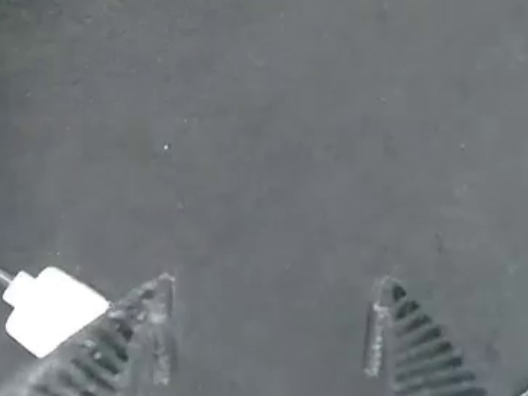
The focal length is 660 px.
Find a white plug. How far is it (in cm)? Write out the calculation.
Pixel: (52, 305)
Endpoints: (16, 339), (76, 279)
Size in pixels = √((76 − 16)² + (339 − 279)²) = 85 px
True size ≈ 3.5 cm
Depth = focal length × true size ÷ size in pixels = 660 × 3.5 ÷ 85 = 27.2 cm
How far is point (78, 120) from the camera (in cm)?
27.8
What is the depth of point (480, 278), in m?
0.323
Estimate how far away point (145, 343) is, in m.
0.109
